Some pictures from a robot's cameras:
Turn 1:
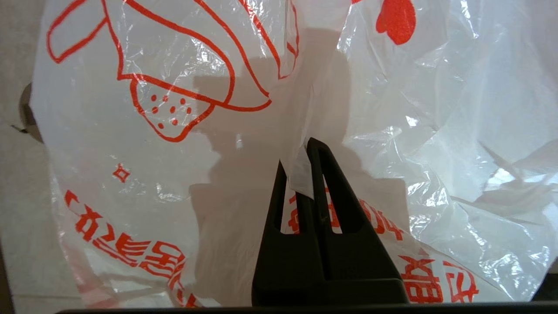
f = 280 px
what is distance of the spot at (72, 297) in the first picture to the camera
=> 28.1 cm
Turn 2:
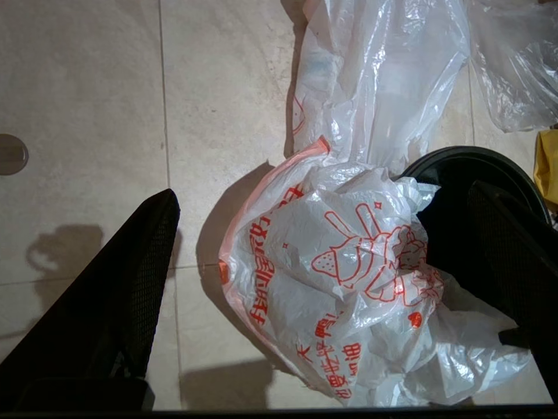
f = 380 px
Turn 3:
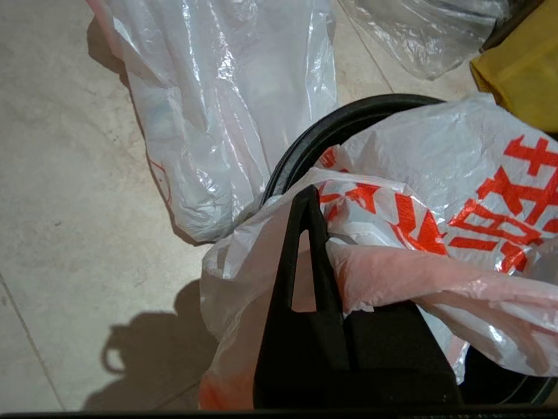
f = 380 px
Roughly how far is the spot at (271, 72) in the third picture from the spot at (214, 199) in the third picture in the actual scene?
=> 17.0 cm
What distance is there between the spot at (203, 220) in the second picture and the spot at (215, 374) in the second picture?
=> 25.0 cm
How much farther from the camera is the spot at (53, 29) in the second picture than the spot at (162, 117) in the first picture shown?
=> 37.3 cm
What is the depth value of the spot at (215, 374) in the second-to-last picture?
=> 60.8 cm
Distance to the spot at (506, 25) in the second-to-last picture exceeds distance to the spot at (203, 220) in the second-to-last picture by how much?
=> 13.8 cm
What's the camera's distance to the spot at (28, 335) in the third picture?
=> 43.3 cm
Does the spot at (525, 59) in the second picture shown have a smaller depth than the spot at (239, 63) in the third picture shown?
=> no
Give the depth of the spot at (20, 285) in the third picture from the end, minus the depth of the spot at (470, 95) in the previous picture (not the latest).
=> -48.6 cm
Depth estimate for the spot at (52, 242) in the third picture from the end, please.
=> 27.4 cm
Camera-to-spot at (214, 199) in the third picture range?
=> 41.7 cm
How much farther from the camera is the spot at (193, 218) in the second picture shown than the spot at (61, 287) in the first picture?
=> 33.0 cm
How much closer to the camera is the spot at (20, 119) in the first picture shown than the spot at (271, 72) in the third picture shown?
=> 20.3 cm
